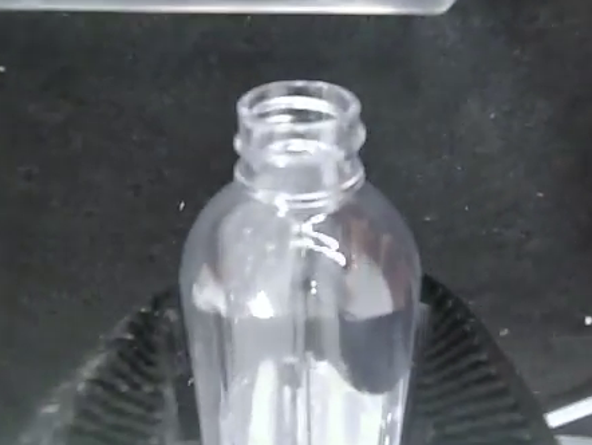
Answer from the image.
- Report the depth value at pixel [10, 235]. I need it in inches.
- 6.2 inches, roughly.
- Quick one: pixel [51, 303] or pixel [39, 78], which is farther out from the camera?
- pixel [51, 303]
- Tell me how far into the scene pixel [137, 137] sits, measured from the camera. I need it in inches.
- Looks like 5.5 inches.
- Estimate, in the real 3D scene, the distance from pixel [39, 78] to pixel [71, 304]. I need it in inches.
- 2.5 inches
